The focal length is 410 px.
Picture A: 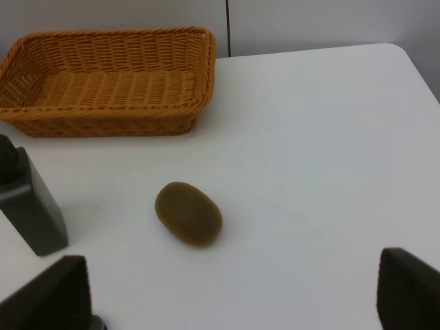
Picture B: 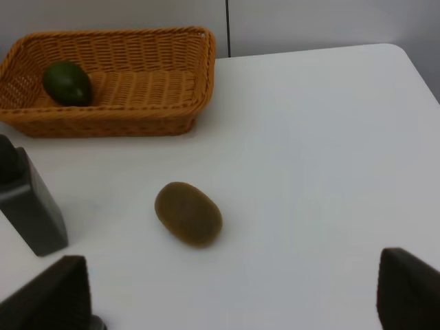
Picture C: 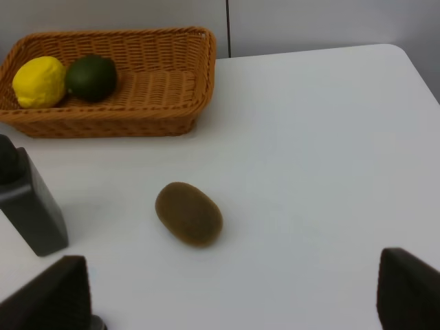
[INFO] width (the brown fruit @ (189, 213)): 2.1 inches
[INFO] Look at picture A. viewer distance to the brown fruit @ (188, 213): 16.7 inches
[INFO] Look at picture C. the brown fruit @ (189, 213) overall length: 3.2 inches
